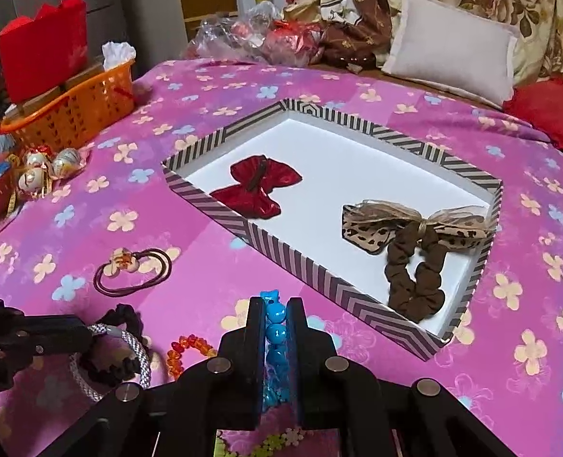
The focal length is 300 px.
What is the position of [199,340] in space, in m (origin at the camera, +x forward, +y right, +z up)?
(0.202, -0.060, -0.083)

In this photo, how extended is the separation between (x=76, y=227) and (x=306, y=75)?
58.4cm

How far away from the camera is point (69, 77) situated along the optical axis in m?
0.41

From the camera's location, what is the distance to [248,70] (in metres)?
0.70

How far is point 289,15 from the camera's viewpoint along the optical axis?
849 millimetres

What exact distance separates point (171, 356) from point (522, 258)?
1.131 feet

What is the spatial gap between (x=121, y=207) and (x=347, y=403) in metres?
0.34

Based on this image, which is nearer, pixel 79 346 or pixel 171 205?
pixel 79 346

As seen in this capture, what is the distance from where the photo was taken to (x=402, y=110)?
0.47 metres

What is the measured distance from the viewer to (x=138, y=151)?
0.40 meters

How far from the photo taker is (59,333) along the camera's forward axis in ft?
0.42

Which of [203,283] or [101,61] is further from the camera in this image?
[101,61]

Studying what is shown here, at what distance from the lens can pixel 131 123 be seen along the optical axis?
0.51 meters

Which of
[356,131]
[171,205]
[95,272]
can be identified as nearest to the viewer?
[95,272]

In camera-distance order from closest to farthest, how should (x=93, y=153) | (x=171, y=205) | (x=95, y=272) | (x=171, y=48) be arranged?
(x=95, y=272), (x=171, y=205), (x=93, y=153), (x=171, y=48)

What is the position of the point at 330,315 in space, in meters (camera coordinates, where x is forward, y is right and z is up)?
(0.217, 0.038, -0.066)

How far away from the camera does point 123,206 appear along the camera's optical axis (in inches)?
12.84

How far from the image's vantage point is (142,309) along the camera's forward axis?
0.23 m

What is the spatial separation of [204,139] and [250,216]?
0.13m

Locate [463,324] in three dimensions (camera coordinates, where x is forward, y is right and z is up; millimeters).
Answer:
(198, 148, -77)

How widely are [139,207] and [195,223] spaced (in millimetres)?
86

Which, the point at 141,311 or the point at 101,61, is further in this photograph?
the point at 101,61

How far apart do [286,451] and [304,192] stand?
0.808ft
